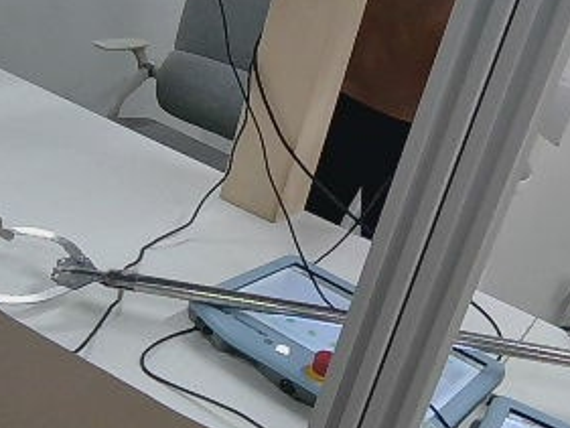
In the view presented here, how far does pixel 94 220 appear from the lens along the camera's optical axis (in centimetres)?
115.8

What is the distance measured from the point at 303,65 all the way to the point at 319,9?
7.7 centimetres

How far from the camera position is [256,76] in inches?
50.16

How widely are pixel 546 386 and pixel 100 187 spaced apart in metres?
0.623

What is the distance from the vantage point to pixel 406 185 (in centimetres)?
52.0

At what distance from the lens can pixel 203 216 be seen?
4.127 feet

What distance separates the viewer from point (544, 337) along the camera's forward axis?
120.0cm

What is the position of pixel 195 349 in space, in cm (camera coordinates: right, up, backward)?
(-9.0, -13.8, -95.1)

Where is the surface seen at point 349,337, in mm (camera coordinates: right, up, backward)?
(39, -74, -559)

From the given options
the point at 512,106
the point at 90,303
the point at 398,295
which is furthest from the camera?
the point at 90,303

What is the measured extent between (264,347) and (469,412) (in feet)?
0.708

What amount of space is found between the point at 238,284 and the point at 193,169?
1.351 feet

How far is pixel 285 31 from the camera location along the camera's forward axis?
4.078 ft

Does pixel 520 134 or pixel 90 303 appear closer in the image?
pixel 520 134

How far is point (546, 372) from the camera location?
1.102 m

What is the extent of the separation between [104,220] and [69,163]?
17.1 centimetres

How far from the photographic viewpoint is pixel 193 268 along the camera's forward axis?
1.107 meters

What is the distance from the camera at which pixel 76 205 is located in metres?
1.180

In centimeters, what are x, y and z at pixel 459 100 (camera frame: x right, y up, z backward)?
(9.2, 6.0, -49.4)

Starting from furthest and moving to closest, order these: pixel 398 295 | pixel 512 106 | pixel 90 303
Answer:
1. pixel 90 303
2. pixel 398 295
3. pixel 512 106

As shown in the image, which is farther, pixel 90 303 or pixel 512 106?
pixel 90 303

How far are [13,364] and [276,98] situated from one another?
679mm
